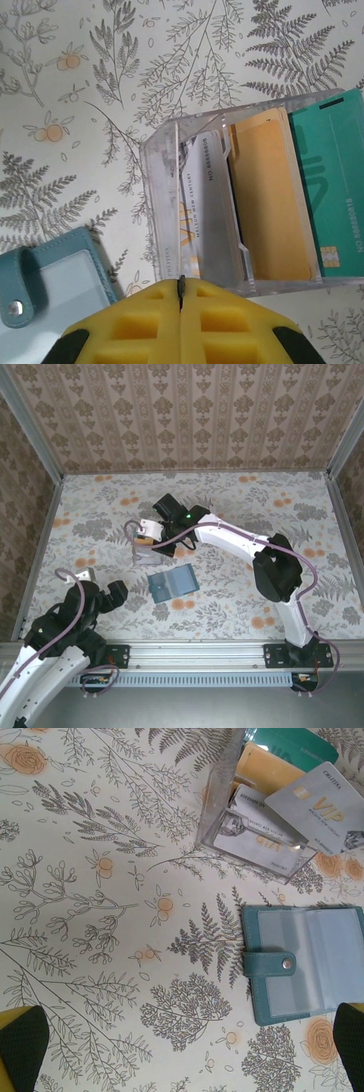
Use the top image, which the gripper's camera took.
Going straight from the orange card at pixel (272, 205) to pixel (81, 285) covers 12.8 cm.
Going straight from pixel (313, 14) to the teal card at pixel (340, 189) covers 16.8 cm.
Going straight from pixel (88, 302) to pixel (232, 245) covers 10.0 cm.
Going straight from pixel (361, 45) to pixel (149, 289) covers 26.2 cm.
